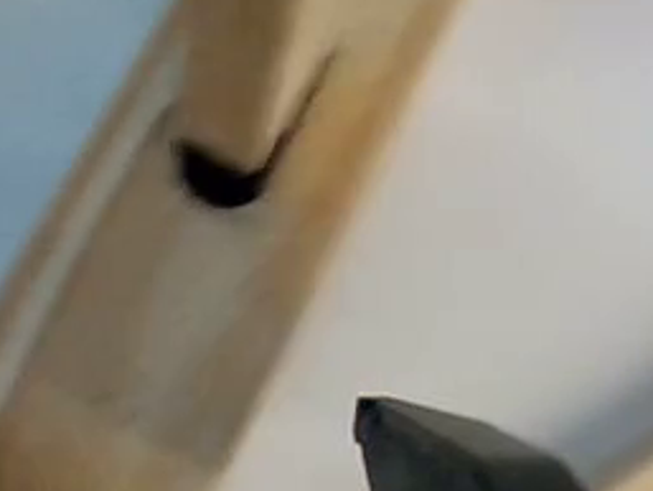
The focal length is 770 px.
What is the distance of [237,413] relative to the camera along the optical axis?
0.338 ft

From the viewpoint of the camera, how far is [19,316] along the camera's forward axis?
0.100 metres

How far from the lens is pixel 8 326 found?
0.100 metres

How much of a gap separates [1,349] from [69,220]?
2.1 centimetres

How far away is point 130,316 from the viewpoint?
103 mm

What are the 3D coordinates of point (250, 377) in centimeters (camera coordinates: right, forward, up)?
(-1.0, 10.5, -1.8)

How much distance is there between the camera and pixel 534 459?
7.6 cm

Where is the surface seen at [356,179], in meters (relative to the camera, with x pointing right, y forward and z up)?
(0.004, 0.119, 0.009)

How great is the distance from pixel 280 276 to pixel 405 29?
0.142ft

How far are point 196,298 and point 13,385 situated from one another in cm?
2.8

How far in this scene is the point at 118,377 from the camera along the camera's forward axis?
0.100m

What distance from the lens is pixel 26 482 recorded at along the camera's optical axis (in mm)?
93

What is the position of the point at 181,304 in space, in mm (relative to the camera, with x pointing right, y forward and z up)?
(-20, 105, -8)

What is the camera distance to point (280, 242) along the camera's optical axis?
0.368ft

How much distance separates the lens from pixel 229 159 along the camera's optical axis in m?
0.108
